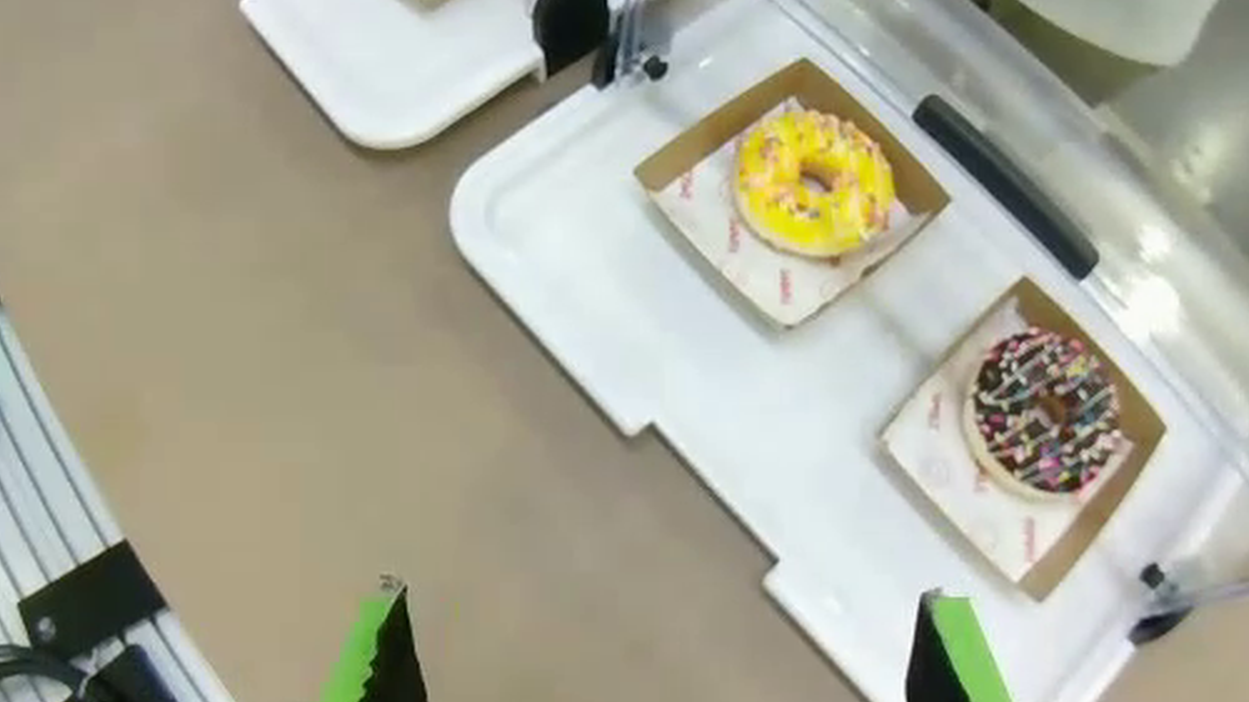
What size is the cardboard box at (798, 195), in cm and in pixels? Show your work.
Real size ≈ 13.2 cm
Endpoints: (719, 108), (869, 273)
Size in pixels = √((869 − 719)² + (273 − 108)²) = 223 px
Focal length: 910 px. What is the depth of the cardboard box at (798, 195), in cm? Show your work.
Distance = focal length × real size ÷ size in pixels = 910 × 13.2 ÷ 223 = 53.9 cm
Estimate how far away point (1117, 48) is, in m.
0.751
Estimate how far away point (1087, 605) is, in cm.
45.7
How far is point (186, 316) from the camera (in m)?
0.498
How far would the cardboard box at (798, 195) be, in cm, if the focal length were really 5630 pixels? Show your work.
Distance = focal length × real size ÷ size in pixels = 5630 × 13.2 ÷ 223 = 333.3 cm
